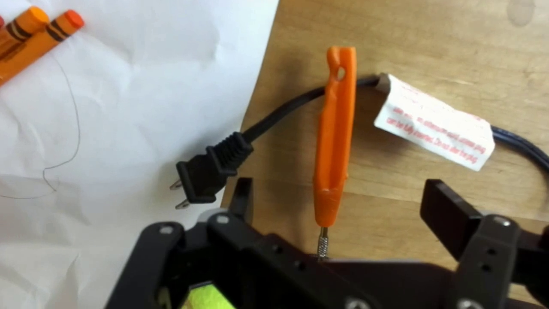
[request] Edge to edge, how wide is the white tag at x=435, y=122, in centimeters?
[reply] about 2.5cm
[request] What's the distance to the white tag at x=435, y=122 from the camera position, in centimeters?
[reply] about 15.4cm
